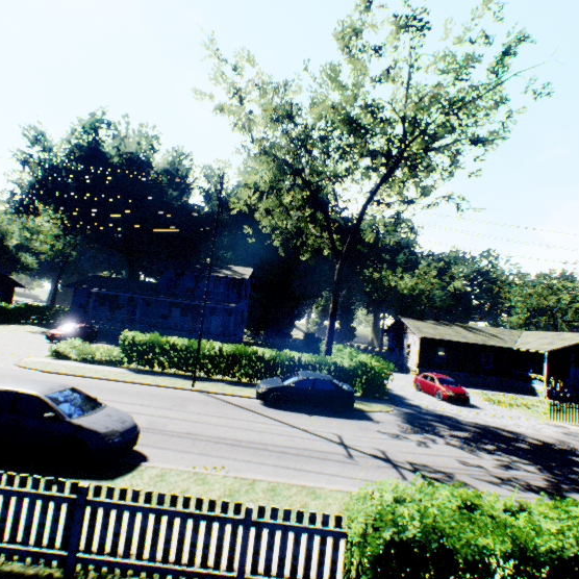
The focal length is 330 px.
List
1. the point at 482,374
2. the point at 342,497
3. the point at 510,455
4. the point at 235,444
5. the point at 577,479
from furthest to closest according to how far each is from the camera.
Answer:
the point at 482,374 → the point at 510,455 → the point at 577,479 → the point at 235,444 → the point at 342,497

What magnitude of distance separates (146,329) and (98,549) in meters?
32.2

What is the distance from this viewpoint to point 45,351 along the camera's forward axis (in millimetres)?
22851

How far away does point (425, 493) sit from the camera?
523 centimetres

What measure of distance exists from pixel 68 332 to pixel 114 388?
1647 centimetres

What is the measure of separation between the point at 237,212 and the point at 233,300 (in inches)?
1124

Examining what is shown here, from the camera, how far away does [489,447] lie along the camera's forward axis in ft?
46.2

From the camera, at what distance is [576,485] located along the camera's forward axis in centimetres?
1115

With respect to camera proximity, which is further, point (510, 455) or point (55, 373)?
point (55, 373)

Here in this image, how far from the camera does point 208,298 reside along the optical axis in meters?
39.7

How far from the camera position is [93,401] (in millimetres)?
9148

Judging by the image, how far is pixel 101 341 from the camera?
108 ft

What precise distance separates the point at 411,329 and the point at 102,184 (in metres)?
47.0

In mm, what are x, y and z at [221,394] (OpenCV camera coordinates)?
(-3569, 5431, 17093)

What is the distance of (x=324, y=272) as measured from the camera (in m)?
71.5

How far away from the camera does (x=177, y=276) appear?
40222 millimetres

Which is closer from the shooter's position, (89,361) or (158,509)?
(158,509)

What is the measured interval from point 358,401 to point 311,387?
4.50 metres

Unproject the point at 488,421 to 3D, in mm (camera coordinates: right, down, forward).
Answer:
(10993, 7311, 18818)

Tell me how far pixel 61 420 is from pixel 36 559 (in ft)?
11.8

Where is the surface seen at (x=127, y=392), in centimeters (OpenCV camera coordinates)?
(-755, 478, 1518)

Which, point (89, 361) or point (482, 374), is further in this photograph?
point (482, 374)

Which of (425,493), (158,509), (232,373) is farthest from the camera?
(232,373)
